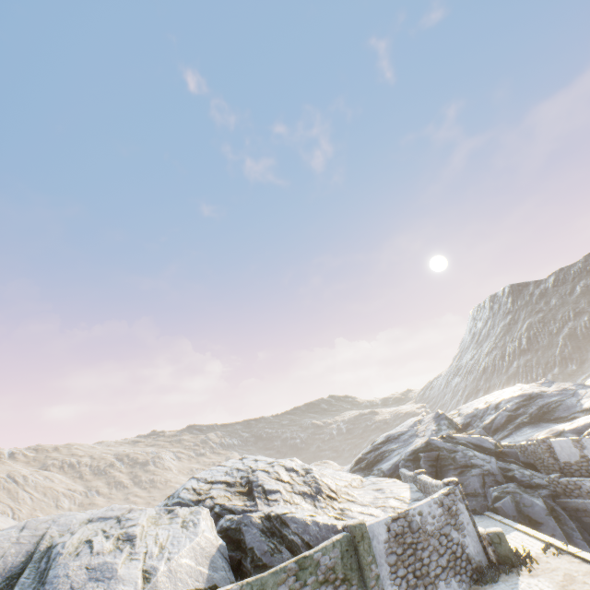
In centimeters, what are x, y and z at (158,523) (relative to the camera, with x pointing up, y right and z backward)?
(-928, -557, -1200)

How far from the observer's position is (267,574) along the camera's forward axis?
28.6ft

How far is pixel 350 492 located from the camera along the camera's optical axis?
18906 mm

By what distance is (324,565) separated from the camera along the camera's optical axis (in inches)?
372

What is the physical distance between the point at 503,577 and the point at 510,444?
47.7 feet

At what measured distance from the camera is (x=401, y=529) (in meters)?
11.2

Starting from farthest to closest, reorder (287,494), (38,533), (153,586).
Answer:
(287,494) > (38,533) > (153,586)

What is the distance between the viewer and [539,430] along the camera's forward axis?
977 inches

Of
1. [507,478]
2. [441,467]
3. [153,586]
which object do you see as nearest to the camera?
[153,586]

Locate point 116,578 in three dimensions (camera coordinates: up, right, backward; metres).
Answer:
(-8.33, -5.24, -8.66)

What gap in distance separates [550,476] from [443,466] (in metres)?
6.21

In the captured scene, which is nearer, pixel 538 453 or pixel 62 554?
pixel 62 554

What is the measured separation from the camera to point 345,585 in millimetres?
9406

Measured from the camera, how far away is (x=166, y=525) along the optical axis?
11.6m

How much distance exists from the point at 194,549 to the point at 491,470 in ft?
63.7

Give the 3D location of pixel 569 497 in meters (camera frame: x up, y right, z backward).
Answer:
(-12.10, 16.40, -17.64)

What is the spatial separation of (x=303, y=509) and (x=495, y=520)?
476 inches

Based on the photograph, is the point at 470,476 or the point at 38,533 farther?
the point at 470,476

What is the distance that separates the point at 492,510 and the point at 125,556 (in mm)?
20369

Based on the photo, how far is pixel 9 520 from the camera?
49.4 meters

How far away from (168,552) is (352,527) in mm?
6345

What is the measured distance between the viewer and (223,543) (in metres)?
11.7

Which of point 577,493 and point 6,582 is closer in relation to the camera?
point 6,582
